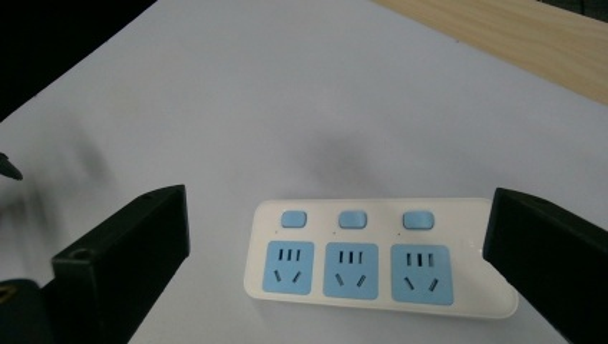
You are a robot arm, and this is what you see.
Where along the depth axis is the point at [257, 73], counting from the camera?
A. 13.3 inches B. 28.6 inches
A

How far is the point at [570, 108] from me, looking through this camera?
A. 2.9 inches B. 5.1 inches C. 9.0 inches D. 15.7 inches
C

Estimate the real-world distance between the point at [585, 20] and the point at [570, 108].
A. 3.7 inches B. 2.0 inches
A

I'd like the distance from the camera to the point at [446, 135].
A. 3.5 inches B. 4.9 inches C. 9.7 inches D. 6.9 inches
C

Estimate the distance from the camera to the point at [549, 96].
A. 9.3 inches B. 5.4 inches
A

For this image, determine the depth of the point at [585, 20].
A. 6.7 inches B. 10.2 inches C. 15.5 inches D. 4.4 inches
B

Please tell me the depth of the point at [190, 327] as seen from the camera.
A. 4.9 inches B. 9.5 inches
B

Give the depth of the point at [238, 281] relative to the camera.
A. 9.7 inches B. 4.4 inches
A

